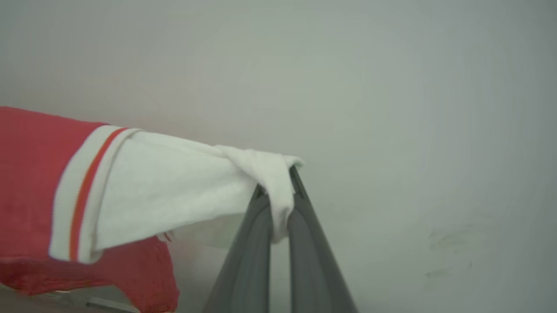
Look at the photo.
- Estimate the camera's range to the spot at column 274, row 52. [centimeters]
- Looks like 23.8 cm.
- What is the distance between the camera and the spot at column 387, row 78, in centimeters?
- Close to 24.7 cm.
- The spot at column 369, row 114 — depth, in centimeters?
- About 26.4 cm from the camera.
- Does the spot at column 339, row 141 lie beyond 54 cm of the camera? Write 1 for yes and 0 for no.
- 0
